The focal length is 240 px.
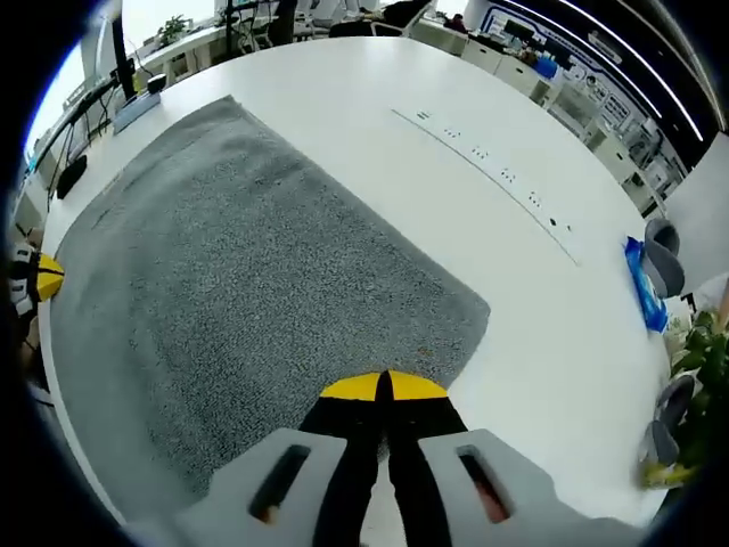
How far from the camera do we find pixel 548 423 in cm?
11.7

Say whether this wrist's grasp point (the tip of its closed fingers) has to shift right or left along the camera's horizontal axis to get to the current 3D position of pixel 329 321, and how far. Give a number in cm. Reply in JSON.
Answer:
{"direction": "left", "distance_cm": 3.5}

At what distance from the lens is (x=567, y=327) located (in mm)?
157

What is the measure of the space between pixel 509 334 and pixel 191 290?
0.208 metres

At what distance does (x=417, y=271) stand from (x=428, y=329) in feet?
0.113

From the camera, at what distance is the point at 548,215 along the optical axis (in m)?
0.217

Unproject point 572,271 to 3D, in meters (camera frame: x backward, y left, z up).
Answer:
(-0.188, -0.201, -0.006)

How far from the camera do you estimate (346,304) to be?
0.124m

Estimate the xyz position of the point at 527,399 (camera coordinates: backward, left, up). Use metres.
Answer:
(-0.125, -0.105, -0.094)

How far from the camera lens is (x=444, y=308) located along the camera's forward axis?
0.129m

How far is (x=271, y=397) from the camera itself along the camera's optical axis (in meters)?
0.096

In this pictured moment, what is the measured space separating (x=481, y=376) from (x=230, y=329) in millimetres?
148

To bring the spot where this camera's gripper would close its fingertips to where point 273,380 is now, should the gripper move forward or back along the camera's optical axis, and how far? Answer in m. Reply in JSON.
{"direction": "back", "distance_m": 0.027}

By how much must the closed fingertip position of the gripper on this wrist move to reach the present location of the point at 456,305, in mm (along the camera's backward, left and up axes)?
(-2, -33, 33)

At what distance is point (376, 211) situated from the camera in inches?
6.67

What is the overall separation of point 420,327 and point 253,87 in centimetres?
37.7

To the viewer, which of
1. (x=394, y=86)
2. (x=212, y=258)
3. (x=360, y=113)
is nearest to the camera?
(x=212, y=258)

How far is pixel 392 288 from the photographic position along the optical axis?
131mm

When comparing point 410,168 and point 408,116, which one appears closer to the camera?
point 410,168

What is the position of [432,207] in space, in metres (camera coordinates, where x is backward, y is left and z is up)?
(-0.182, -0.043, 0.045)

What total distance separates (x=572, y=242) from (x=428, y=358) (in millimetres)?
232

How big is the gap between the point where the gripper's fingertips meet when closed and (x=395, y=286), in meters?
0.044

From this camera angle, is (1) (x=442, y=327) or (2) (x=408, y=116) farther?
(2) (x=408, y=116)

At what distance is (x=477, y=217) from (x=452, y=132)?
0.133 m

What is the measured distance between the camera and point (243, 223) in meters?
0.136

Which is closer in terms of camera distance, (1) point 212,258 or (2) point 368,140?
(1) point 212,258

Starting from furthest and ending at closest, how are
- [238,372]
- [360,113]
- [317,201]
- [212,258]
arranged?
1. [360,113]
2. [317,201]
3. [212,258]
4. [238,372]
